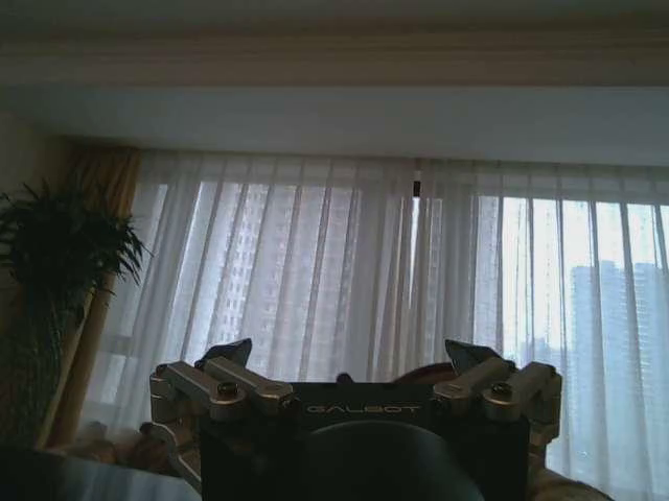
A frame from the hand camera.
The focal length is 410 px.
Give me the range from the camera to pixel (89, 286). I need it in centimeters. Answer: 207.3 centimeters
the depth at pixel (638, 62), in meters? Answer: 1.642 meters
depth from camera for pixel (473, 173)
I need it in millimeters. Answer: 2576 millimeters
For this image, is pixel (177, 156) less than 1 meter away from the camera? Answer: no
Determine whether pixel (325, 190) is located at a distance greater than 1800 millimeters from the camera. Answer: yes
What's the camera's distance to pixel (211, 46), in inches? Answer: 77.5 inches
